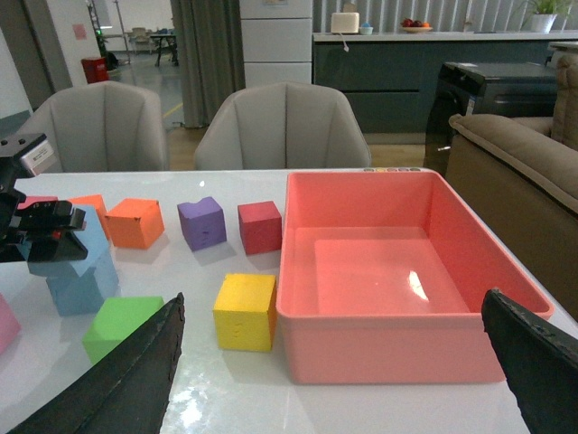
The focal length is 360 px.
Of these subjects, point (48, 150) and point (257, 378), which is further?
point (257, 378)

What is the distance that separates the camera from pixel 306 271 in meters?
0.531

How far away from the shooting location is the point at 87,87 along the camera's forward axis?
1052mm

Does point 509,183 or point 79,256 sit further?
point 509,183

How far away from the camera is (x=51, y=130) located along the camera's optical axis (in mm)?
1034

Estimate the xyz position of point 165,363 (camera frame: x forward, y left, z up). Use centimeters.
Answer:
(8.6, 3.0, -3.4)

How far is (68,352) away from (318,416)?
29.4 cm

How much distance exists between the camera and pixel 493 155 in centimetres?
135.8

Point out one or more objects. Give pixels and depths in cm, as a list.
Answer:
- held block [93,235]: 42.6 cm

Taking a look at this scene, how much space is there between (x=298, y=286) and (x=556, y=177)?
969 mm

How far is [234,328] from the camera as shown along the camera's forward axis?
1.277 ft

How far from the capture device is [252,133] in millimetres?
1049

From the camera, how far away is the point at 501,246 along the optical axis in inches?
15.79

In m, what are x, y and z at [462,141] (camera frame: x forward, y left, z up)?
(1.583, -0.766, 0.354)

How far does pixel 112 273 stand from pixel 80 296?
0.053m

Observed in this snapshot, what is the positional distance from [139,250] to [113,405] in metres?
0.565

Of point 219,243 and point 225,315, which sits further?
point 219,243

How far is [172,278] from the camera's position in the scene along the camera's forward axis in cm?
52.8
